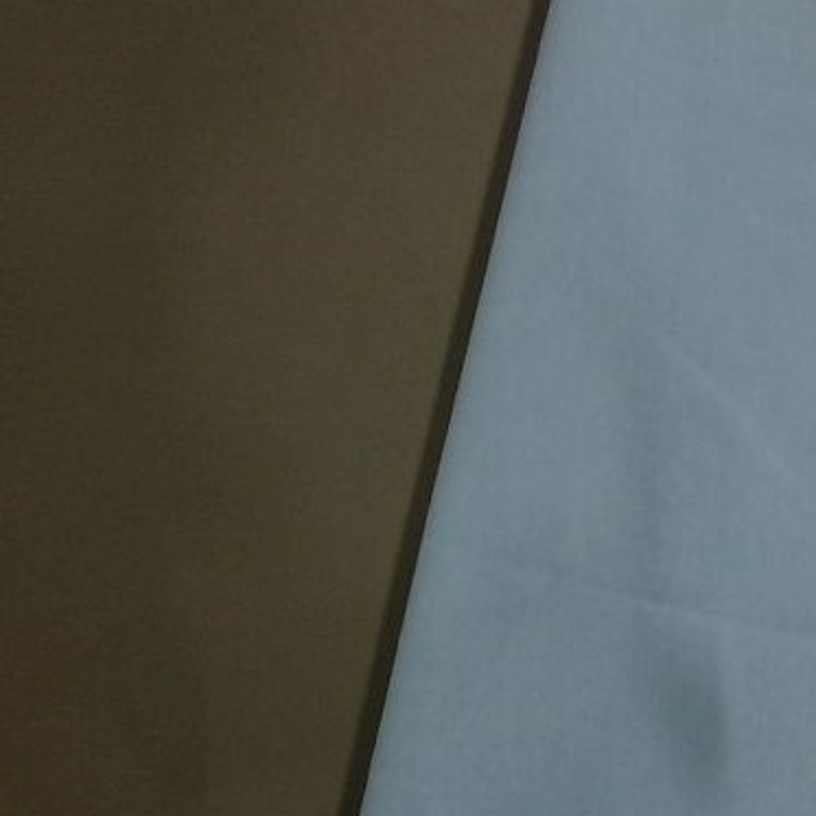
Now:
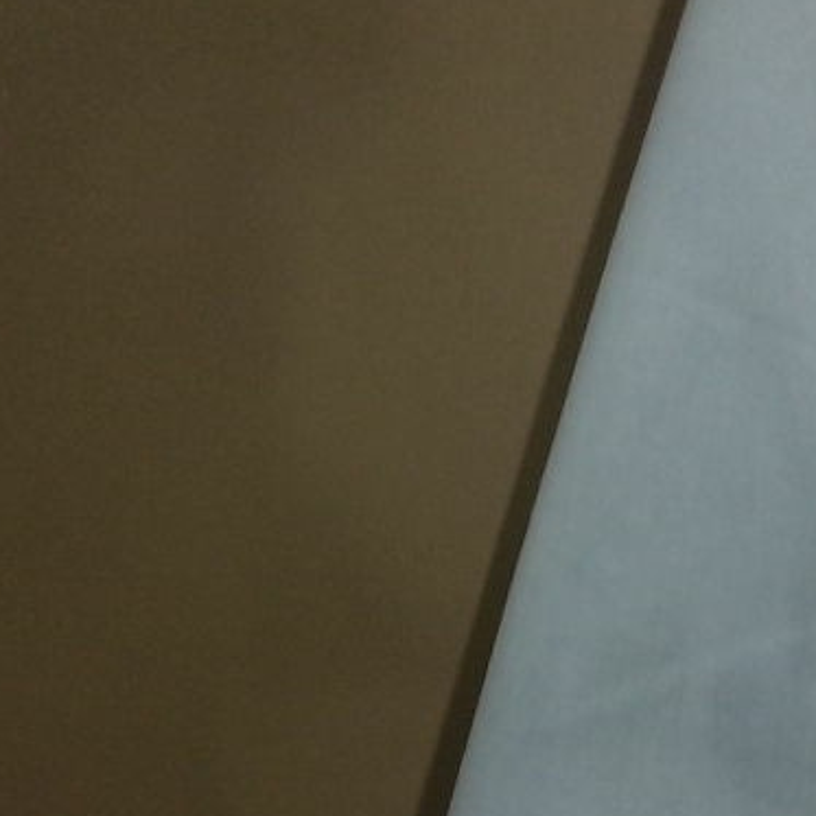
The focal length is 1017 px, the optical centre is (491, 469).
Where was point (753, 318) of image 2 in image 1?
[556, 572]
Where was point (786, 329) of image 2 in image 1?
[586, 579]
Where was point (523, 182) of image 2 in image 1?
[339, 462]
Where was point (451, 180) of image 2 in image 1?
[272, 465]
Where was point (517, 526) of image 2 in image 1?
[351, 785]
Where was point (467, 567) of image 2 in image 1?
out of view
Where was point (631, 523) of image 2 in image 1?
[455, 773]
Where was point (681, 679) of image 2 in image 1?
out of view
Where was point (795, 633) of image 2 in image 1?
out of view
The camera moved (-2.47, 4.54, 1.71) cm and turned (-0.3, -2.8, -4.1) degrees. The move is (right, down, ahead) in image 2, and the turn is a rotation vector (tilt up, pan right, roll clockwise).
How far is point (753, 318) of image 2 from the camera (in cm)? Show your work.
Same point in image 1: (556, 572)
Lens distortion: small
Without the rotation = (556, 572) rotated by (0.3, 2.8, 4.1) degrees = (599, 573)
Shift in y = 573 - 318 = 255 px
Pixels from centre = 573 - 469 = 104 px
Depth = (focal length * move down - pixels from centre * move ahead) / shift = (1017 * 4.54 - 104 * 1.71) / 255 = (4617.18 - 177.84) / 255 = 4439.34 / 255 = 17.4 cm
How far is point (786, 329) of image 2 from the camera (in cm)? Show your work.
Same point in image 1: (586, 579)
Lens distortion: small
Without the rotation = (586, 579) rotated by (0.3, 2.8, 4.1) degrees = (628, 583)
Shift in y = 583 - 329 = 254 px
Pixels from centre = 583 - 469 = 114 px
Depth = (focal length * move down - pixels from centre * move ahead) / shift = (1017 * 4.54 - 114 * 1.71) / 254 = (4617.18 - 194.94) / 254 = 4422.24 / 254 = 17.4 cm
